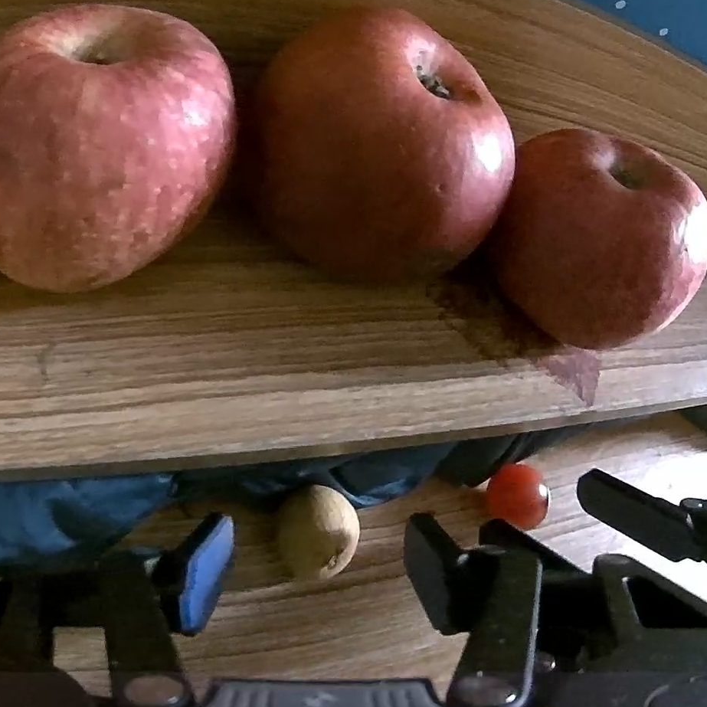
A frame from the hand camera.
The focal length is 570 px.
the small brown fruit real width (centimetres) ... 2.8
depth at the small brown fruit (centimetres) ... 16.6
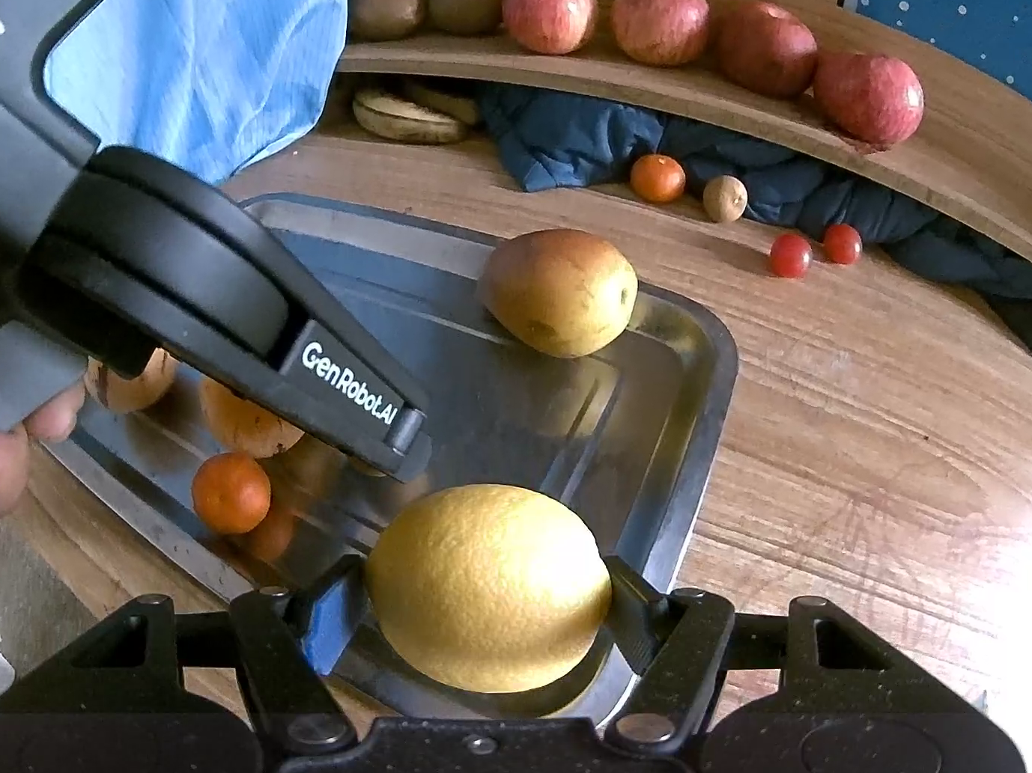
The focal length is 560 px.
the yellow lemon real width (centimetres) ... 5.1
depth at the yellow lemon (centimetres) ... 10.9
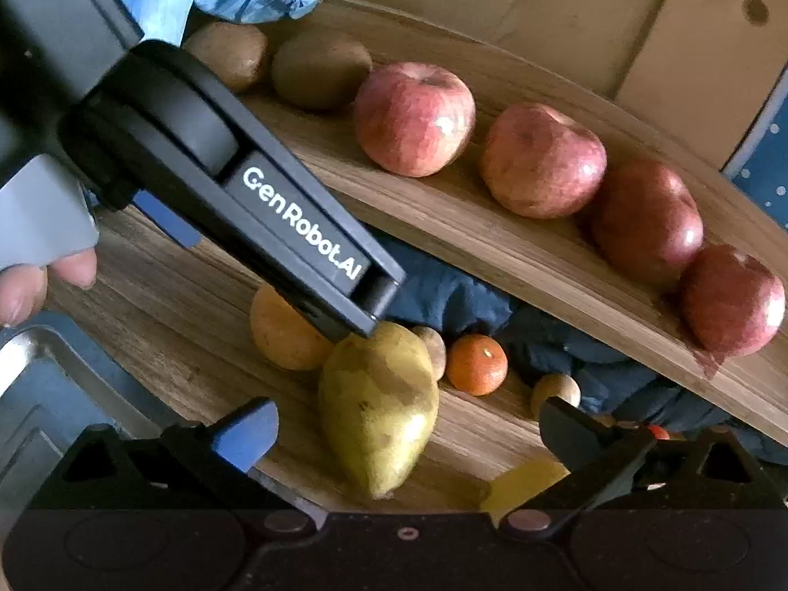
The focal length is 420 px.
the mandarin real width (centimetres) ... 3.2
depth at the orange fruit (centimetres) ... 18.0
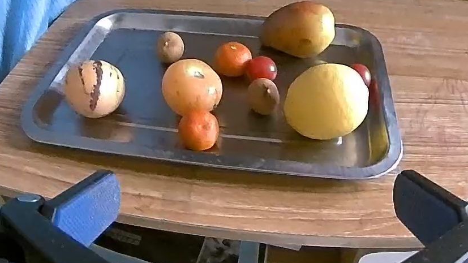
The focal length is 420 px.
depth at the metal tray (centimetres) ... 32.2
